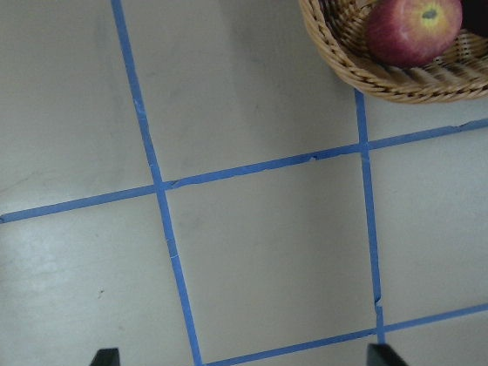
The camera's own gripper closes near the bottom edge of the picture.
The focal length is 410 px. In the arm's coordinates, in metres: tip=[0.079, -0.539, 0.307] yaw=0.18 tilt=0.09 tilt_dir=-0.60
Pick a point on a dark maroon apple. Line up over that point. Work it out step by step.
Dark maroon apple: pixel (410, 32)
Going straight down, the gripper lands at: (204, 212)
Offset right in the image ≈ 0.184 m
Offset up in the image ≈ 0.174 m
Image right, in the arm's axes = (cos(yaw), sin(yaw)) = (cos(0.18), sin(0.18)) = (0.984, 0.179)
Image up, in the arm's axes = (-sin(yaw), cos(yaw)) = (-0.179, 0.984)
Move = offset right × image right + offset up × image up = 0.184 × (0.984, 0.179) + 0.174 × (-0.179, 0.984) = (0.150, 0.204) m
Goal = tip + move = (0.079, -0.539) + (0.150, 0.204) = (0.229, -0.335) m
Distance to move = √(0.150² + 0.204²) = 0.253 m
Lined up before the move (within 0.02 m)? 0.253 ≥ 0.02, so no
